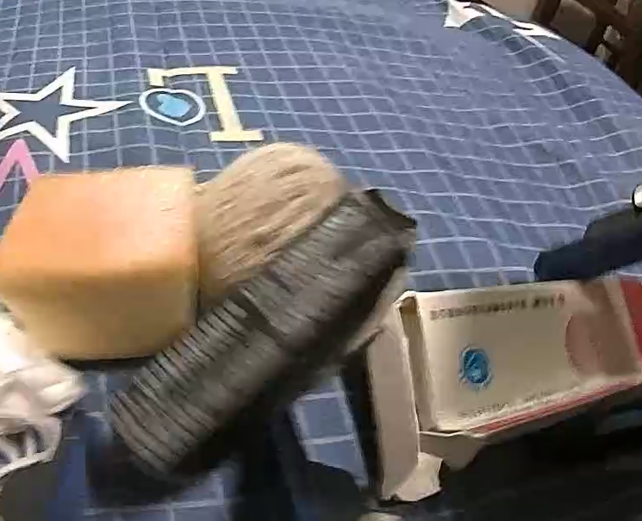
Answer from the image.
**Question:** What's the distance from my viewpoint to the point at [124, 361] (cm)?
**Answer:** around 12.8 centimetres

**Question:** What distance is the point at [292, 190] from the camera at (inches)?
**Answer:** around 4.9 inches

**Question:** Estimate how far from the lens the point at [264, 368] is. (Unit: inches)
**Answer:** around 3.8 inches

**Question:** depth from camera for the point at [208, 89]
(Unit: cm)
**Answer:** around 22.0 centimetres

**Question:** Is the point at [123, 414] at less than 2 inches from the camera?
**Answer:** no

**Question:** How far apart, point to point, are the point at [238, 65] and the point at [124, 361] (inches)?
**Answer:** around 6.4 inches

